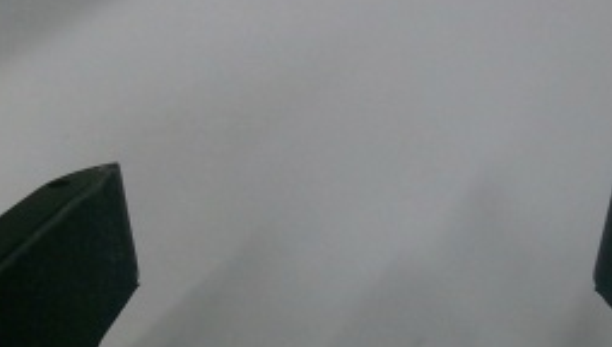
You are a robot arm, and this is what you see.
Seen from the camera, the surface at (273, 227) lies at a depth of 5.2 inches.
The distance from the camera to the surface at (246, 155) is 5.6 inches.
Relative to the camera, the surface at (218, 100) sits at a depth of 6.0 inches.
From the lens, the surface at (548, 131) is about 5.8 inches away.
